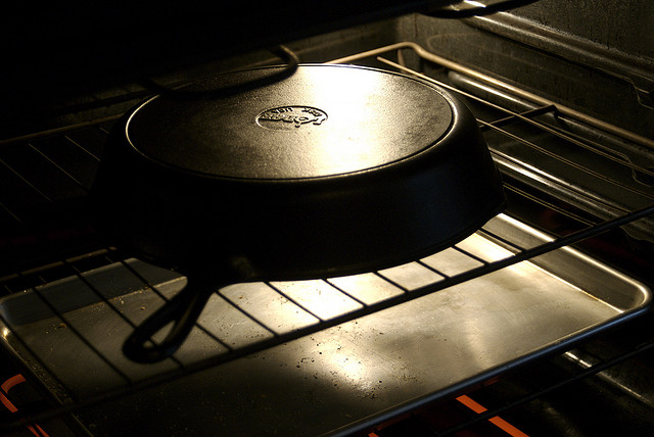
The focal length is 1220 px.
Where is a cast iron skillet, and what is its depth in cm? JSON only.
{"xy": [291, 182], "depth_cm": 88.1}
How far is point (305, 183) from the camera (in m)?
0.880
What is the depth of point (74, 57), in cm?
72.0
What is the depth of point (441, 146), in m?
0.930
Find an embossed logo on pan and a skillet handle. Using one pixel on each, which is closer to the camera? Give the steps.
Embossed logo on pan: at (291, 117), depth ≈ 98.4 cm
Skillet handle: at (164, 317), depth ≈ 81.0 cm
Compare the depths: 81.0 < 98.4
Closer to the camera: skillet handle
